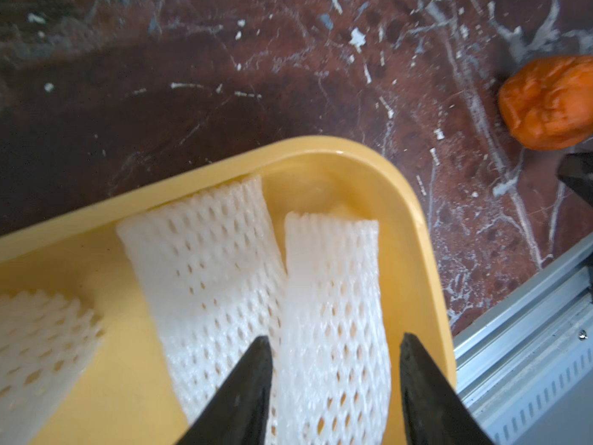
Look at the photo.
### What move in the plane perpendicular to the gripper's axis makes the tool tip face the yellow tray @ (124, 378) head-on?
Relative to where the gripper currently aims, the yellow tray @ (124, 378) lies 10.6 centimetres left and 5.8 centimetres down.

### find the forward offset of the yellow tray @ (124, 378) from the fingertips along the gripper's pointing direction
For the fingertips to be even with the yellow tray @ (124, 378), the arm must advance 2.6 centimetres.

